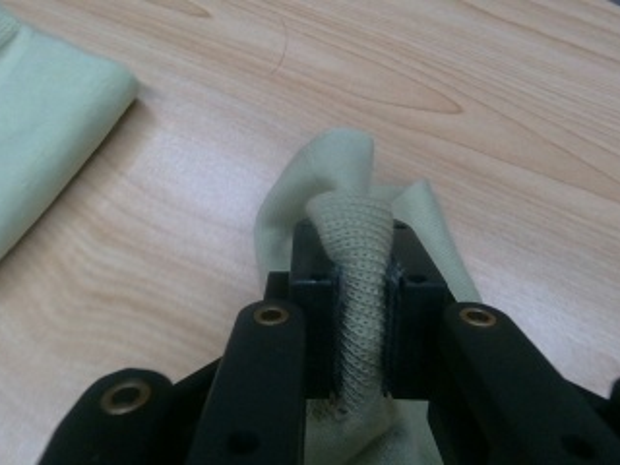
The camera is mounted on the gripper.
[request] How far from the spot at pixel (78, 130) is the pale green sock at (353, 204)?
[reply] about 3.3 inches
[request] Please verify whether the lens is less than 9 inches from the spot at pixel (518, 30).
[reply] yes
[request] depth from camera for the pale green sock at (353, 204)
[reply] about 3.7 inches
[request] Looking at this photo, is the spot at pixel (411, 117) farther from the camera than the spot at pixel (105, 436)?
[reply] yes
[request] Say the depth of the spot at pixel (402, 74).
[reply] about 6.0 inches
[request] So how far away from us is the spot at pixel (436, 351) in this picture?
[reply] about 3.0 inches
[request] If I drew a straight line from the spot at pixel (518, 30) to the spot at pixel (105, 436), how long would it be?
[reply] about 7.3 inches
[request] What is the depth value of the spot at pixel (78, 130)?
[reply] about 4.7 inches
